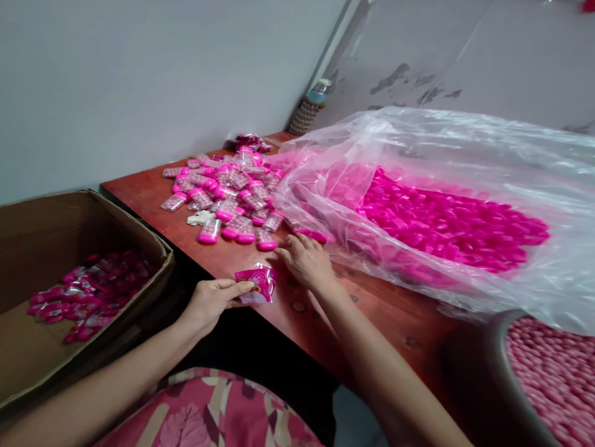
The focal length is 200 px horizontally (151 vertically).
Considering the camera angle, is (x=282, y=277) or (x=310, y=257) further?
(x=282, y=277)

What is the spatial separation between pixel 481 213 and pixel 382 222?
0.26 metres

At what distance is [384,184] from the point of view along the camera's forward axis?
0.59m

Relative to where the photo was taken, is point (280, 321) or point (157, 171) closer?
point (280, 321)

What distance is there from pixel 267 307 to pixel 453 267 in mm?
319

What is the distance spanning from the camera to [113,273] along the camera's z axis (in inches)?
20.47

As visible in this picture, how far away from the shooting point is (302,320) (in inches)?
13.86

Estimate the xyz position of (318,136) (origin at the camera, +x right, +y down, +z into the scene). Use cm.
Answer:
(4.1, -25.8, 46.9)

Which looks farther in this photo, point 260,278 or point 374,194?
point 374,194

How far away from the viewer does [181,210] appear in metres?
0.41

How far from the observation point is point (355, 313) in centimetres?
31.0

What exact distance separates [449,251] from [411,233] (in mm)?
78

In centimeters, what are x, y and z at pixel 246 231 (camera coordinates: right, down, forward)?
(-11.2, 2.5, 42.7)

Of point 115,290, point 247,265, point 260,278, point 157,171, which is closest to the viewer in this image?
point 260,278

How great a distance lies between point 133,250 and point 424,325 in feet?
2.71

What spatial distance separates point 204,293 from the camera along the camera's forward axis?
0.26 metres

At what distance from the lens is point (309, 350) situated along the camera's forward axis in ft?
1.08

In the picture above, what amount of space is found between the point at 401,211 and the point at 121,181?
66.7cm

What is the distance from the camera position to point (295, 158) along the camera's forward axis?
49.0 cm

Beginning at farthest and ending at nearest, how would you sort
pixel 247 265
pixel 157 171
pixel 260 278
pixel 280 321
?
pixel 157 171
pixel 247 265
pixel 280 321
pixel 260 278

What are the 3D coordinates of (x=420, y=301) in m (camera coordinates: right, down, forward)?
(0.238, 0.210, 0.494)

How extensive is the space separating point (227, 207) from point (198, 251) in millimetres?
145

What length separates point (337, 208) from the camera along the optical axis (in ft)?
1.38
